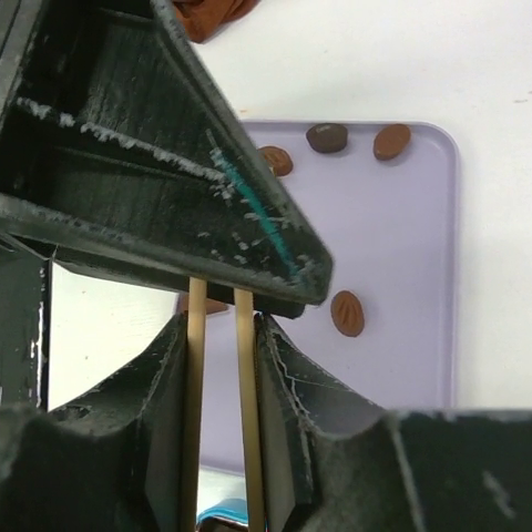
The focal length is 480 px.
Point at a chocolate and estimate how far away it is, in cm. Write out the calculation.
Pixel: (325, 135)
Edges: (306, 138), (347, 138)
Size in pixels = 347 - 306 = 41 px
True size ~ 3.6 cm
Distance = focal length * true size / size in pixels = 480 * 3.6 / 41 = 42.1 cm
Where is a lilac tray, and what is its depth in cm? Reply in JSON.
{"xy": [377, 205], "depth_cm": 40.8}
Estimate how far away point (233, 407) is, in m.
0.38
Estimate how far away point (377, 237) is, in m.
0.40
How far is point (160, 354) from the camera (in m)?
0.11
